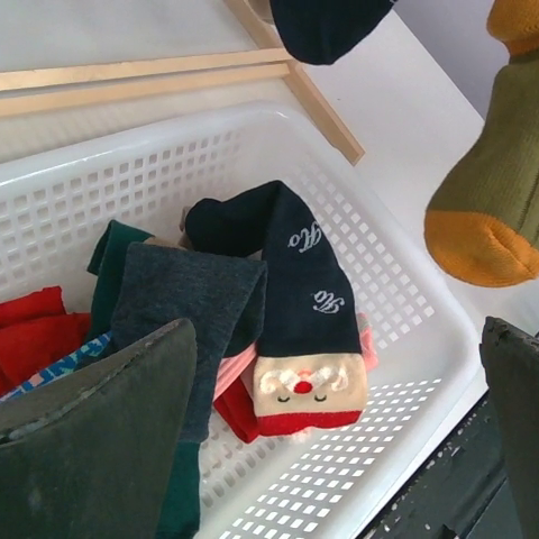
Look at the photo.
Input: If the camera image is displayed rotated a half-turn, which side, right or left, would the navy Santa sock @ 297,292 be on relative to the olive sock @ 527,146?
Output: right
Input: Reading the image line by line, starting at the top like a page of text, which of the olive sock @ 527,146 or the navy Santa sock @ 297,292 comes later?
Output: the navy Santa sock
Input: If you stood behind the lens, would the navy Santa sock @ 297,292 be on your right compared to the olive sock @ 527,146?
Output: no
